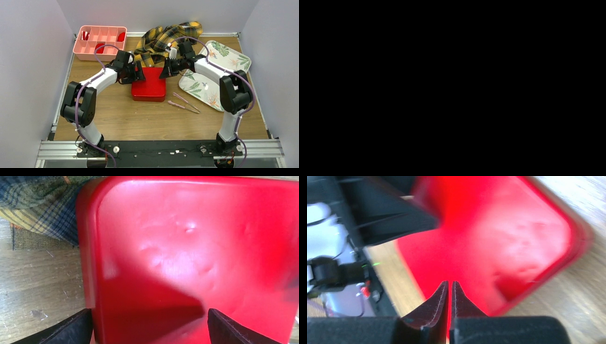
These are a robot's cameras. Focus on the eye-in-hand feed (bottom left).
The plaid cloth at [29, 194] lies ahead of the gripper tips, along the gripper axis, by 1.0 inches.
The off-center distance of the closed red box at [203, 233] from the gripper centerline is 1.2 inches right.
The forward distance from the fingertips along the gripper's pointing direction to the closed red box at [203, 233] is 0.8 inches.
